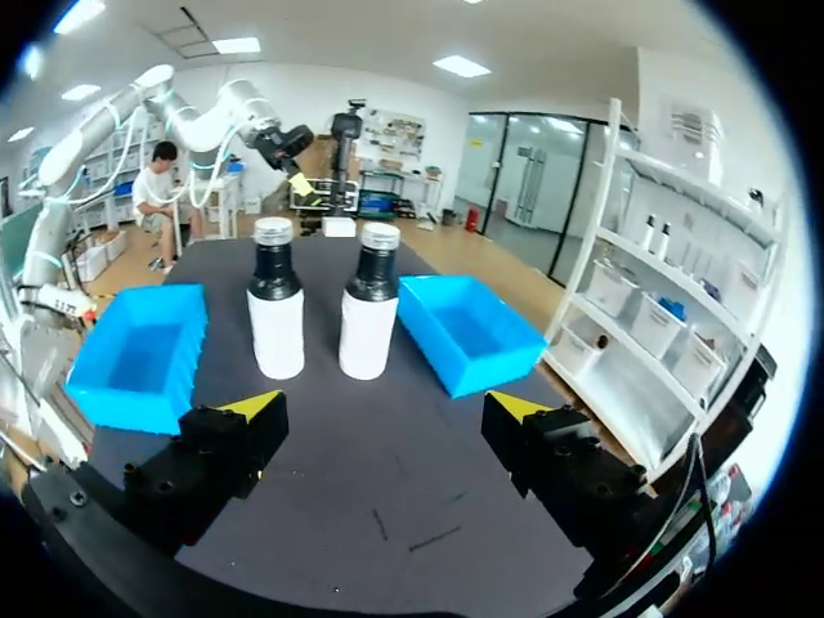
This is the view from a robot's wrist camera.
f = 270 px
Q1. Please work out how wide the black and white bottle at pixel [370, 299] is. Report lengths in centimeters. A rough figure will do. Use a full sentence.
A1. A grasp on the black and white bottle at pixel [370, 299] requires a jaw opening of about 6 centimetres.

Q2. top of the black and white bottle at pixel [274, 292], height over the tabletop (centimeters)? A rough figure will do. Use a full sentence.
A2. The top of the black and white bottle at pixel [274, 292] is 20 centimetres above the tabletop.

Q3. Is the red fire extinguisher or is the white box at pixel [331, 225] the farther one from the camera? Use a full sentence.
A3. From the camera's viewpoint, the farther of the red fire extinguisher and the white box at pixel [331, 225] is the red fire extinguisher.

